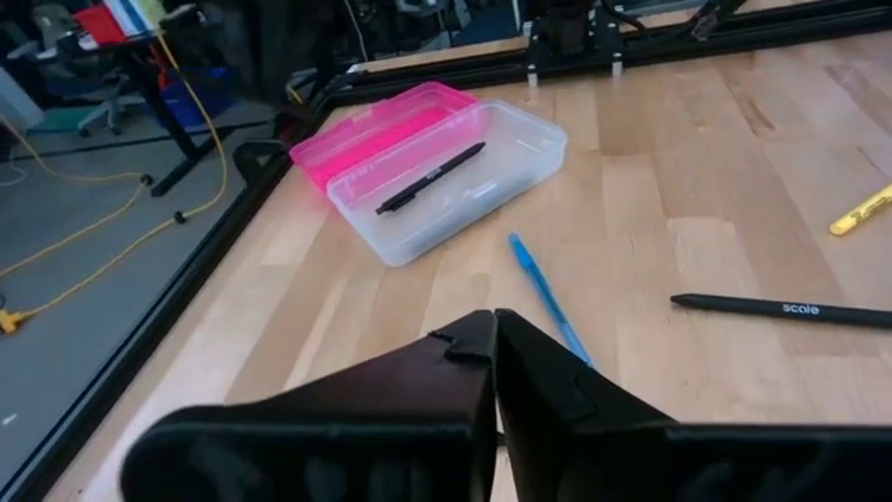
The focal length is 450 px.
Turn the photo upside down with a half-turn. Is the black pen at (400, 200) then to the right or left of the yellow marker at (866, 207)?

Right.

From the camera's view, which side of the yellow marker at (866, 207) should you push, left or right, to slide it away from the blue pen at (524, 258)?

Left.

Judging by the camera image, is 'the gripper is not to the right of the blue pen at (524, 258)' true or false?

True.

